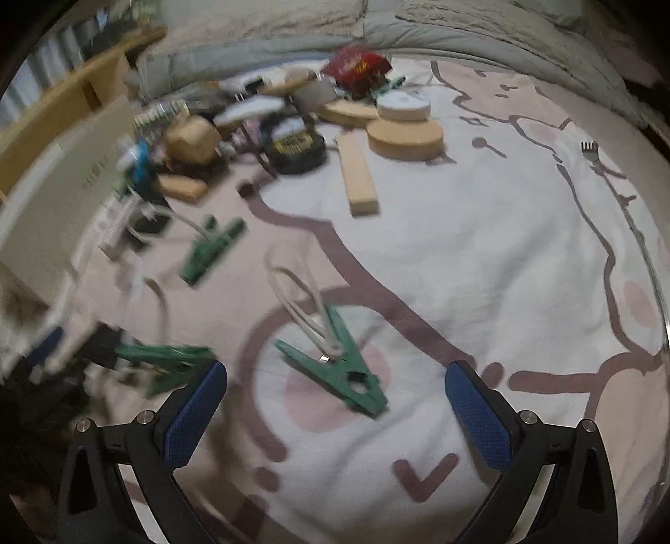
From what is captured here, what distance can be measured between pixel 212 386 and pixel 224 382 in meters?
0.01

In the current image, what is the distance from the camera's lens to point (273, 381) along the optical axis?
0.11m

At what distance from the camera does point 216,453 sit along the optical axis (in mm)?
92

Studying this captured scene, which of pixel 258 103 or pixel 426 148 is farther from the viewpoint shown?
pixel 258 103

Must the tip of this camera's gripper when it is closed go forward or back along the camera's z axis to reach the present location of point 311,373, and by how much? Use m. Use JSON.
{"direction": "back", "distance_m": 0.019}

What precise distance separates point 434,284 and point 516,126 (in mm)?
262

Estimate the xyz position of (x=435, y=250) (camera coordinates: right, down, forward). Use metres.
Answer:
(0.054, -0.020, 0.133)

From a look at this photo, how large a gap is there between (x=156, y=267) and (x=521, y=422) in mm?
219

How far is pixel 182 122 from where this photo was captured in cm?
17.7

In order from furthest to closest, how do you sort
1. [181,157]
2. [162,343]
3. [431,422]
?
[181,157], [162,343], [431,422]

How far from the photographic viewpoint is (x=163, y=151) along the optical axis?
0.19 m

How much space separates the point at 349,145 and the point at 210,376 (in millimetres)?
184

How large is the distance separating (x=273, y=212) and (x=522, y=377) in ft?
0.57

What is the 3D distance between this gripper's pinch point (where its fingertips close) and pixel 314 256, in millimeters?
56

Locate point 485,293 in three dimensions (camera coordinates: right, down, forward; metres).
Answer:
(0.076, 0.003, 0.118)

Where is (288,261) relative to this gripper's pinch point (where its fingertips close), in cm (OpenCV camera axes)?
(-2.8, -5.1, 1.0)

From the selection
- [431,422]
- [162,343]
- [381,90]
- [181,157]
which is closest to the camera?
[431,422]

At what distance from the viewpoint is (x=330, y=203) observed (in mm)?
162

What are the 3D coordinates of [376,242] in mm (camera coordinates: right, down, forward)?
(22, -25, 140)

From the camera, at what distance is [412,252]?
134 mm

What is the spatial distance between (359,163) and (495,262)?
0.365ft

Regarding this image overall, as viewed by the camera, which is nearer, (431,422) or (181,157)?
(431,422)

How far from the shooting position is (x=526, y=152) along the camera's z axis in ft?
0.57

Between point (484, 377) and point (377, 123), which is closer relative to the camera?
point (484, 377)

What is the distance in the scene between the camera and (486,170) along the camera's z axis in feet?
0.54

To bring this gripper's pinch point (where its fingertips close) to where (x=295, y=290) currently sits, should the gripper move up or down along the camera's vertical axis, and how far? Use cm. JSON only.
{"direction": "up", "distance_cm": 3.5}

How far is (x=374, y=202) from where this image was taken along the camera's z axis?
147mm
